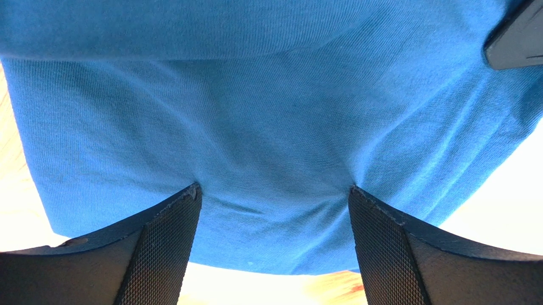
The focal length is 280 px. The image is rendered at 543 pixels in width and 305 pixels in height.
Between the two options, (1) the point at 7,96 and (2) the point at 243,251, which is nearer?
(1) the point at 7,96

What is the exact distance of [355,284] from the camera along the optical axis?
0.865 ft

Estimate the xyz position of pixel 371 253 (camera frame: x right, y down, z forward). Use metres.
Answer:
(0.039, 0.040, 0.110)

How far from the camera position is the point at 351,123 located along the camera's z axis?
13.4 centimetres

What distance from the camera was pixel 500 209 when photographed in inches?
7.64

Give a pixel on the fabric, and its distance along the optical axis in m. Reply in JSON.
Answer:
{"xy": [274, 114], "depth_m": 0.135}

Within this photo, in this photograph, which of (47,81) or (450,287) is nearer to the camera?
(450,287)

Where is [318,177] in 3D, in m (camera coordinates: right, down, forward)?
(0.024, 0.012, 0.151)

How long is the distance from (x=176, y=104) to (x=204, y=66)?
23 mm

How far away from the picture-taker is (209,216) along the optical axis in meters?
0.167

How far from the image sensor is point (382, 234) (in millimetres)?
100

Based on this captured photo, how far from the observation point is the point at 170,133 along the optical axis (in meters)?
0.140

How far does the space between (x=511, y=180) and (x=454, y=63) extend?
0.351 feet

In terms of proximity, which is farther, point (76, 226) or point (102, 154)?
point (76, 226)

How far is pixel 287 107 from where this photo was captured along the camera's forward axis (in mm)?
134

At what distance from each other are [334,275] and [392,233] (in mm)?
182

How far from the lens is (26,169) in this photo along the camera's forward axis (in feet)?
0.537
